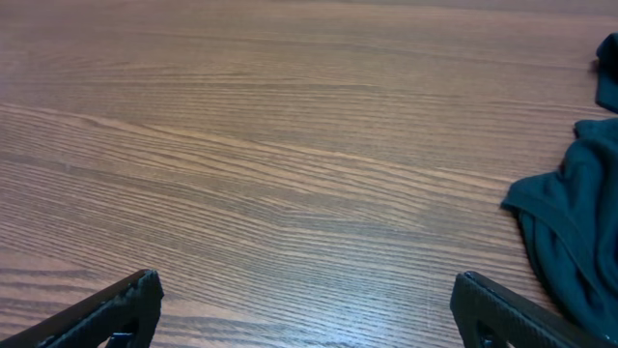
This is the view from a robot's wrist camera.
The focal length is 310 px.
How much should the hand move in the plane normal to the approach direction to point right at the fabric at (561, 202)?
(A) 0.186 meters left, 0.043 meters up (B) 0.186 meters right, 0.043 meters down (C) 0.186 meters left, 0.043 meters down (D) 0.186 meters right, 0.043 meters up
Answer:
(B)
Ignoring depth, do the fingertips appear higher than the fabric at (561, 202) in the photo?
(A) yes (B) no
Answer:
(B)
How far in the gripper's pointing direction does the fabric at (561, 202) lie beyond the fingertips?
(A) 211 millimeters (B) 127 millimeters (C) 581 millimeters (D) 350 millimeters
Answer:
(B)
